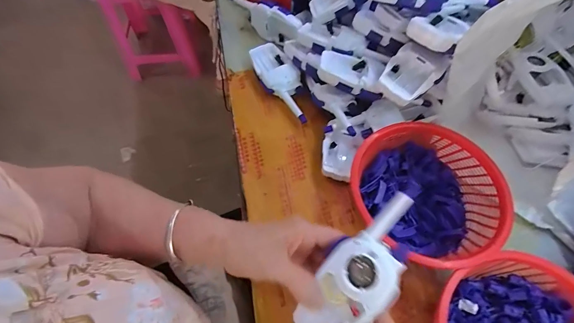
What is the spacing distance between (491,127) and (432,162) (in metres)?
0.16

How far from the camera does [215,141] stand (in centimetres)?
136.3

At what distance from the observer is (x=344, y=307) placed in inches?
10.17

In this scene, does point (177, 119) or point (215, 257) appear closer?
point (215, 257)

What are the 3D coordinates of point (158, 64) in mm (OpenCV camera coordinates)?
(-566, -426, 1305)

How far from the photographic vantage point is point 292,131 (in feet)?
1.57

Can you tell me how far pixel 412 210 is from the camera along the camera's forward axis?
40.3 centimetres

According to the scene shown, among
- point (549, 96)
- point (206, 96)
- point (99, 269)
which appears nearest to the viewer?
point (99, 269)

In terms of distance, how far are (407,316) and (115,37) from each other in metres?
1.42

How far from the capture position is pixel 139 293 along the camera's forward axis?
0.790ft

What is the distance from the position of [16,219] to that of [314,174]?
32.9cm

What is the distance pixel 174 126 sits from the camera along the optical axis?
4.627 ft

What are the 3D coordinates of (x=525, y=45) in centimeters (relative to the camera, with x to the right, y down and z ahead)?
(39.8, -19.3, 49.4)

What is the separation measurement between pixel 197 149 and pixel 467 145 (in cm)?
119.8

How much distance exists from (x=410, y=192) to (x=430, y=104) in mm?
134

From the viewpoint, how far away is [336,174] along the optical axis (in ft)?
1.35

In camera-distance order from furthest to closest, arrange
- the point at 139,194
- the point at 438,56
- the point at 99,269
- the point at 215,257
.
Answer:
1. the point at 438,56
2. the point at 139,194
3. the point at 215,257
4. the point at 99,269

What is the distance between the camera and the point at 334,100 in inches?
17.70

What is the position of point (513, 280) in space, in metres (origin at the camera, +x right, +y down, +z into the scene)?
(0.259, 0.136, 0.339)

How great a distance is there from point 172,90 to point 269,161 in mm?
1071

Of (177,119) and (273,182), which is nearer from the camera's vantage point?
(273,182)

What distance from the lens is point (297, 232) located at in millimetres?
277

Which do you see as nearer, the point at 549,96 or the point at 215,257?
the point at 215,257
